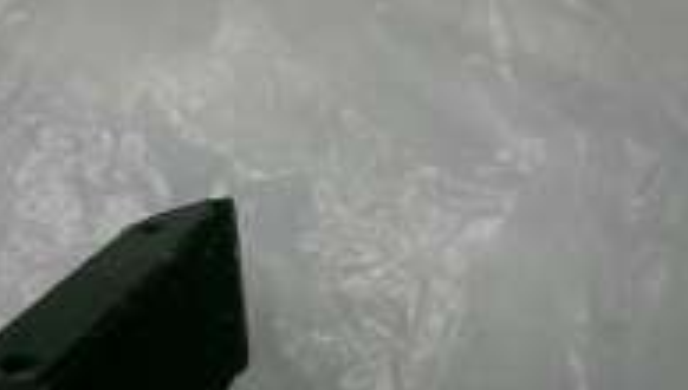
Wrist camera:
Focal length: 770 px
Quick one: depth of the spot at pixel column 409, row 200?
around 13.3 cm
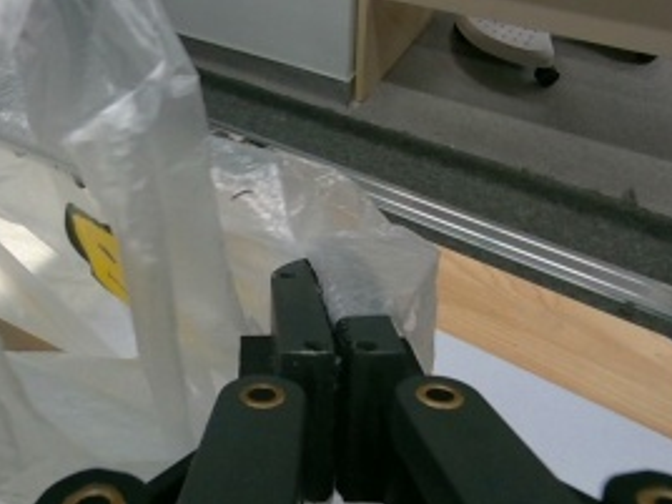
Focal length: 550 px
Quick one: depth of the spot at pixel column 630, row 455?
around 38.1 cm
